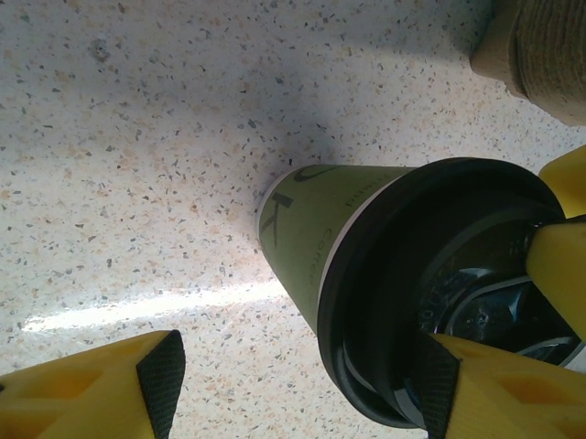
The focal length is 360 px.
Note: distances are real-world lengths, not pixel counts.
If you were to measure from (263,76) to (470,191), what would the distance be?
0.122 metres

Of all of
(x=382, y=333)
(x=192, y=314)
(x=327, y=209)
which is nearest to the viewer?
(x=382, y=333)

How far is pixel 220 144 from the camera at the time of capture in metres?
0.178

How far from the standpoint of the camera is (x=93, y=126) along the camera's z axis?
0.154 meters

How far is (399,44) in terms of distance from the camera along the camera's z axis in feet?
0.676

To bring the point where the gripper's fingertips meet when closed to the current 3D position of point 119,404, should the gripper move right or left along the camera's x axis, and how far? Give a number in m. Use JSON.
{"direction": "left", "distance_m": 0.032}

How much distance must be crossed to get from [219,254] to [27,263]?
0.279 ft

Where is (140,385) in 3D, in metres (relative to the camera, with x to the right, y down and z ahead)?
(-0.030, 0.033, 0.070)

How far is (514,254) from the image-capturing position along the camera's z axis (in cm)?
9.7

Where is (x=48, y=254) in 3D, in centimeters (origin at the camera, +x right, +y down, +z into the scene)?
(-10.9, 1.6, 15.8)

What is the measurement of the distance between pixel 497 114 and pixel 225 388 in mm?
259

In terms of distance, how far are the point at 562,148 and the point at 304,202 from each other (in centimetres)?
27.2

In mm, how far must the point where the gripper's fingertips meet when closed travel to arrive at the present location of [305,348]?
145

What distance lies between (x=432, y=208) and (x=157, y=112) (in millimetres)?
129

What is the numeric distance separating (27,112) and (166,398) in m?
0.130

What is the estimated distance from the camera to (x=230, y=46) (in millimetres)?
169

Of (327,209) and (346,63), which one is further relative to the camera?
(346,63)

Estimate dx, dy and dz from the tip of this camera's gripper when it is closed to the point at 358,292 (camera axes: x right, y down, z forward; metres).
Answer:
(0.016, -0.015, 0.001)

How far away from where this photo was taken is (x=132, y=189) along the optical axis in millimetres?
166

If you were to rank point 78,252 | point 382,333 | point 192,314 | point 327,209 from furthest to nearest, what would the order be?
point 192,314 → point 78,252 → point 327,209 → point 382,333

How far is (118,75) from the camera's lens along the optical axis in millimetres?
153

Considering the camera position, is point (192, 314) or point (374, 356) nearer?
point (374, 356)

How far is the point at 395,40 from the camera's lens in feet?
0.670

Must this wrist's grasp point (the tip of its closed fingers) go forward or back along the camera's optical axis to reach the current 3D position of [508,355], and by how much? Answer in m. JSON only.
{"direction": "back", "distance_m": 0.019}

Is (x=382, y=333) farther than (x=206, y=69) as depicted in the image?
No

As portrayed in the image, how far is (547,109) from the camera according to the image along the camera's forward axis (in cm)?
19.6

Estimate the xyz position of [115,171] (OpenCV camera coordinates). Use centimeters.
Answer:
(-8.1, -2.2, 16.1)
